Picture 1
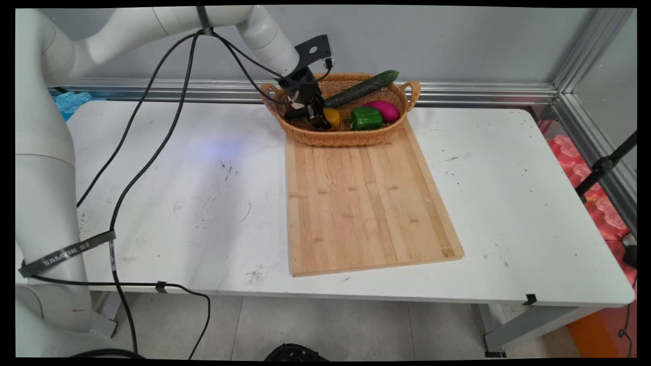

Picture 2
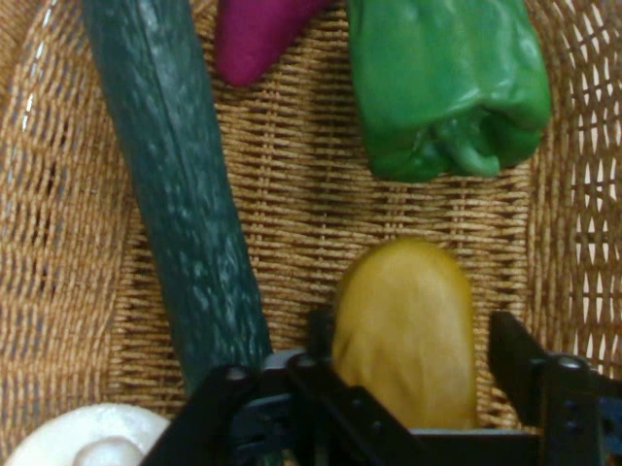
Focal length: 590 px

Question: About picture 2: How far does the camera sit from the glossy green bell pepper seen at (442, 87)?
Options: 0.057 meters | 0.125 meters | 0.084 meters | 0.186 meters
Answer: 0.186 meters

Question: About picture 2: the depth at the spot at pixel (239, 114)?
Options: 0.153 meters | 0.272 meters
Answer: 0.272 meters

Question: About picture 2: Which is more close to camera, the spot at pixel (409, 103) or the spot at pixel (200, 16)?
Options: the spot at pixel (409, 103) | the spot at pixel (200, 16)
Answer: the spot at pixel (409, 103)

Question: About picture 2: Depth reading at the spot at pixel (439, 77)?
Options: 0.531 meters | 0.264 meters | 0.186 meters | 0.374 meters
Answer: 0.186 meters

